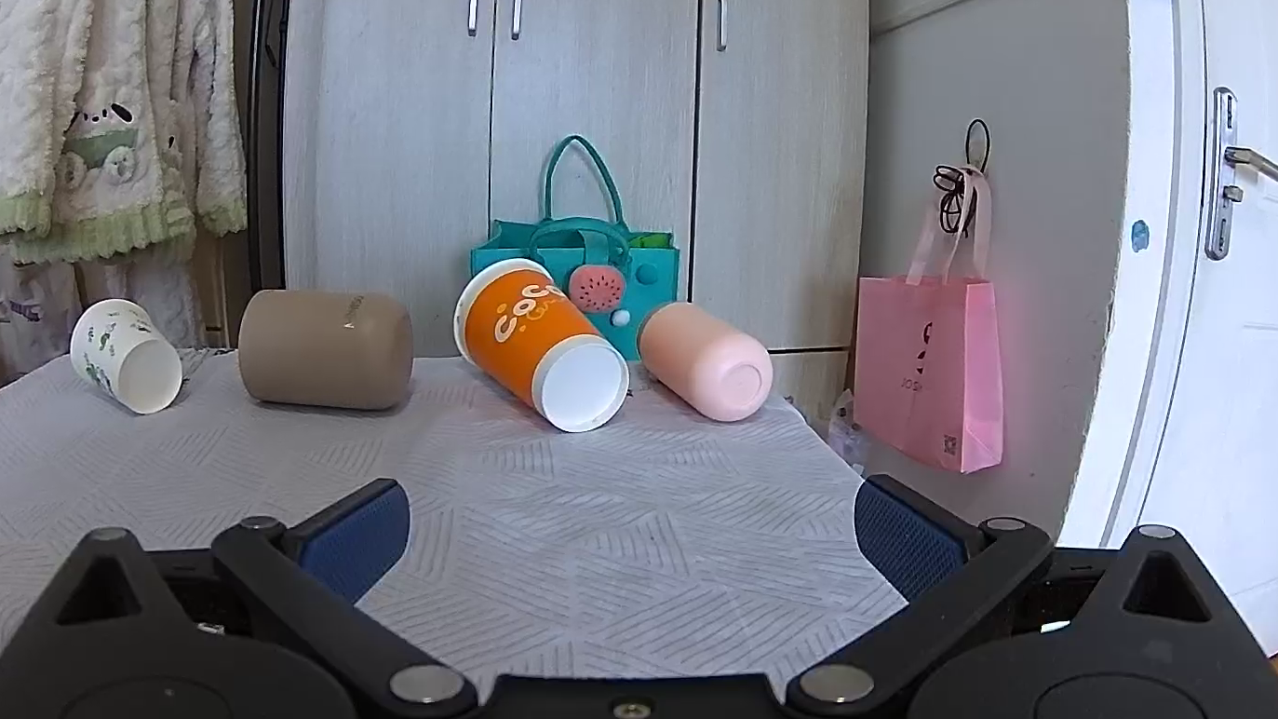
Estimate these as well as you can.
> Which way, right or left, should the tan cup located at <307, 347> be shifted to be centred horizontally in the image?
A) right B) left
A)
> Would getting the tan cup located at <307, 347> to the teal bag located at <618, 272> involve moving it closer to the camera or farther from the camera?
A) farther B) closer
A)
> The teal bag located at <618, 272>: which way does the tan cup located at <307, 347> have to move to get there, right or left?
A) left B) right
B)
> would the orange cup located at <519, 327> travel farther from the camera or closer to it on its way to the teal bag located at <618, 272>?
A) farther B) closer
A)
